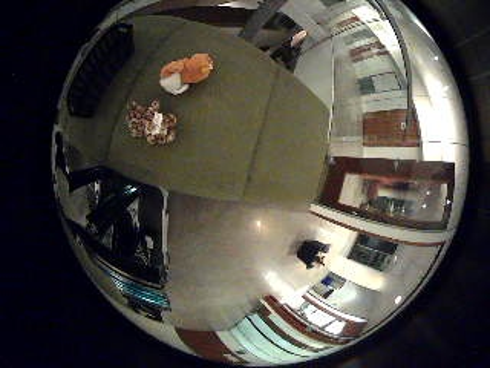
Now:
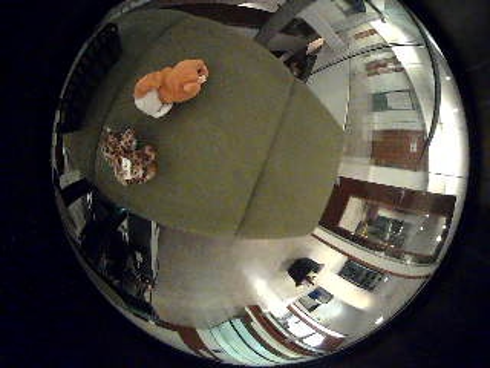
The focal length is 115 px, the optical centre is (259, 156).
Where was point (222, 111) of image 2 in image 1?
[225, 91]
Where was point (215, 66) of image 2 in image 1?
[216, 59]
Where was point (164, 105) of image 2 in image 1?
[183, 84]
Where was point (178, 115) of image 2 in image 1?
[191, 94]
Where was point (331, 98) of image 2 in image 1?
[318, 86]
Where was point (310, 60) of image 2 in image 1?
[294, 52]
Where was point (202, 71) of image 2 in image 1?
[209, 61]
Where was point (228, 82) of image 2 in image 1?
[227, 70]
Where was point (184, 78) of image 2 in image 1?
[200, 64]
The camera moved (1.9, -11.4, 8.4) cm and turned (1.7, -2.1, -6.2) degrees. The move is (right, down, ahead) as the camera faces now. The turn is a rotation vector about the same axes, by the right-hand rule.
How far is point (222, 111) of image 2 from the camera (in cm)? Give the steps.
Match in image 1: (225, 91)
Lens distortion: too large to triangulate
Estimated depth ≈ 31.1 cm
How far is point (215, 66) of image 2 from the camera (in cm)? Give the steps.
Match in image 1: (216, 59)
Lens distortion: too large to triangulate
Estimated depth ≈ 28.4 cm
